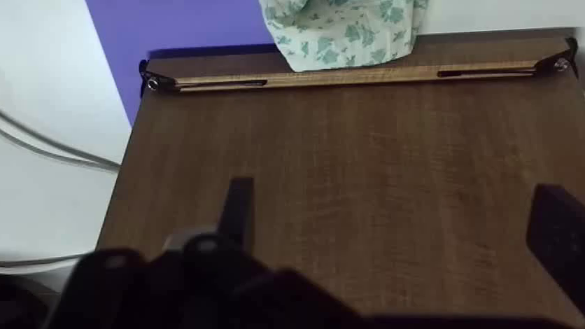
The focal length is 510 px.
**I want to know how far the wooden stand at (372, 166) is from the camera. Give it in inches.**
Looks like 16.2 in.

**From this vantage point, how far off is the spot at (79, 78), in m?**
0.533 m.

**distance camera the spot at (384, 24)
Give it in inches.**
Roughly 16.9 in.

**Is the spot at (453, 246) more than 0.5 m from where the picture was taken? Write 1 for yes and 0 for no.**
0

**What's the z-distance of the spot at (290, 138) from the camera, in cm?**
That's 43.9 cm.

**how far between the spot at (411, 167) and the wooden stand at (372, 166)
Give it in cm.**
Somewhere around 3.0 cm.

